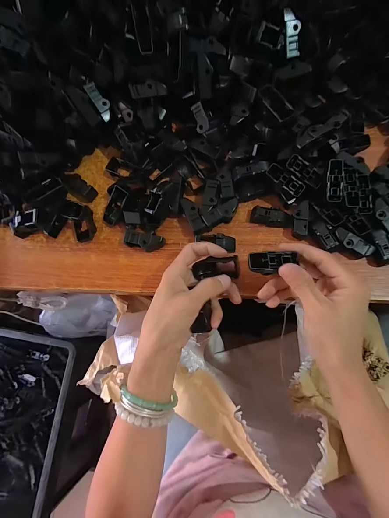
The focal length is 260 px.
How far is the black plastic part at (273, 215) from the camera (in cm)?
31.8
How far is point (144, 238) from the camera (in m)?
0.315
